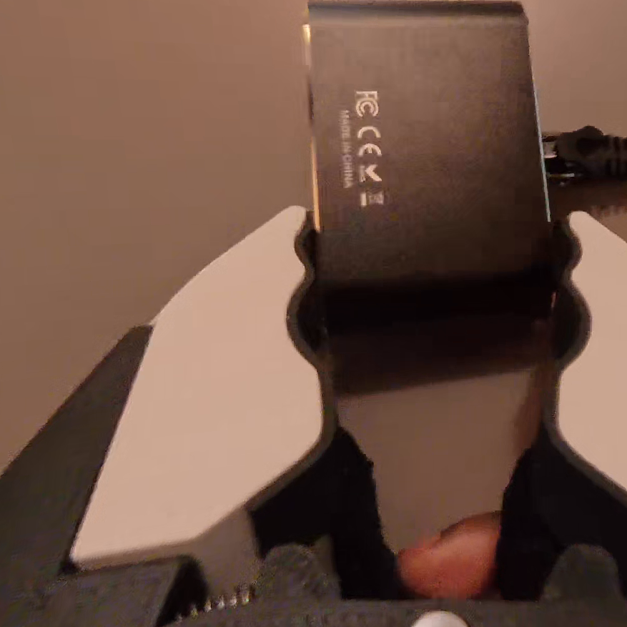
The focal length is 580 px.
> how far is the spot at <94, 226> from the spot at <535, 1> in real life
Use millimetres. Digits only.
129
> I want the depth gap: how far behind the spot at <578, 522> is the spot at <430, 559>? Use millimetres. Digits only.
70
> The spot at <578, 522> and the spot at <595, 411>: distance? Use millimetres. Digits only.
14
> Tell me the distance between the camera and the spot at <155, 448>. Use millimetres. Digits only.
80
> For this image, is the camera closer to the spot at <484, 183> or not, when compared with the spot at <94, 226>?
yes
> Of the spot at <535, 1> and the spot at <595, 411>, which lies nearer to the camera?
spot at <595, 411>
